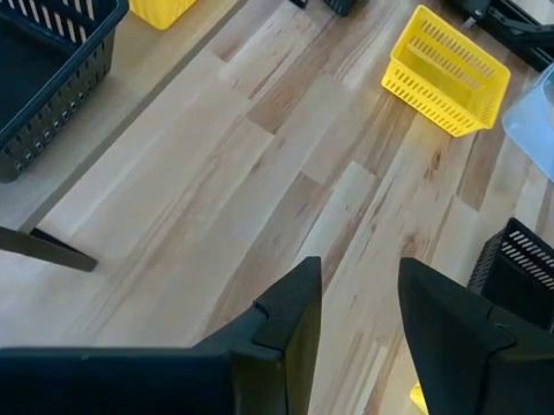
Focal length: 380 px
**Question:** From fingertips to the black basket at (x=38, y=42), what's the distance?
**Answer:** 24 centimetres

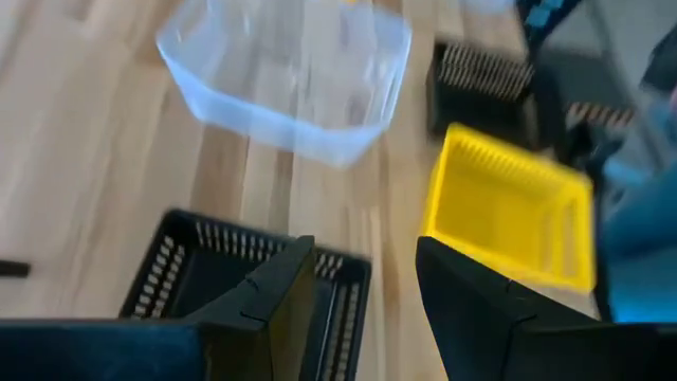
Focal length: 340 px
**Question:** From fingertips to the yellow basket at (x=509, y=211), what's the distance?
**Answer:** 32 centimetres

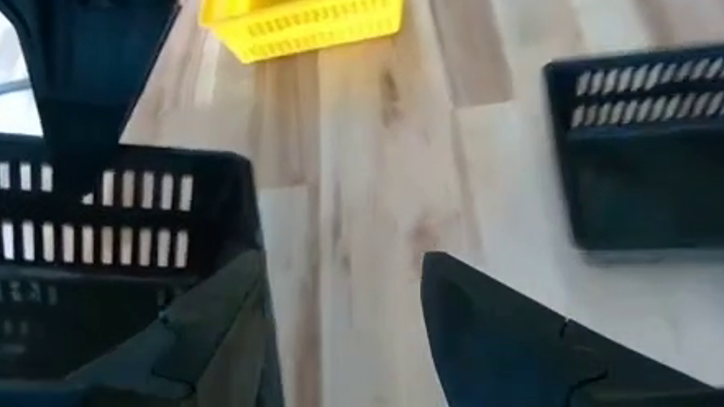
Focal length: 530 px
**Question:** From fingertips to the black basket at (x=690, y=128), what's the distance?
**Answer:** 29 centimetres

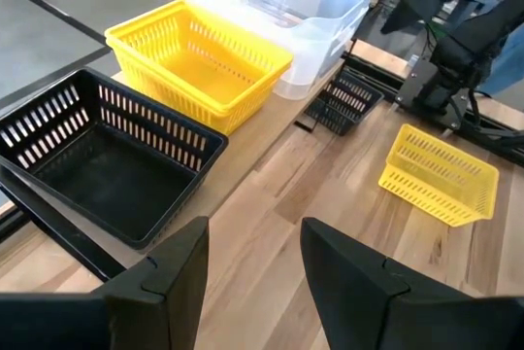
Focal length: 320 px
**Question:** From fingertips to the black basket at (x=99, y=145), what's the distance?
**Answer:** 24 centimetres

